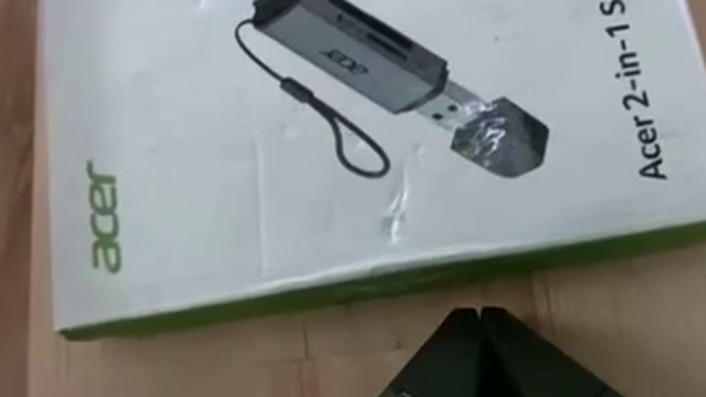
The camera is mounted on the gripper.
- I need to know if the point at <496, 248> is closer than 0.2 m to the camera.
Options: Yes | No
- Yes
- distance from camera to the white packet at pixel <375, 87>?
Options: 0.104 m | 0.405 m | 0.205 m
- 0.104 m
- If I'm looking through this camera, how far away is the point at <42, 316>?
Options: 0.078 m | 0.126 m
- 0.126 m
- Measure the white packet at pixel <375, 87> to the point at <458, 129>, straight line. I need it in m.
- 0.016 m
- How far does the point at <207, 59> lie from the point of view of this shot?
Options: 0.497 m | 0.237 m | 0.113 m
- 0.113 m
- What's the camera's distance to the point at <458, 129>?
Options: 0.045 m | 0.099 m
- 0.099 m
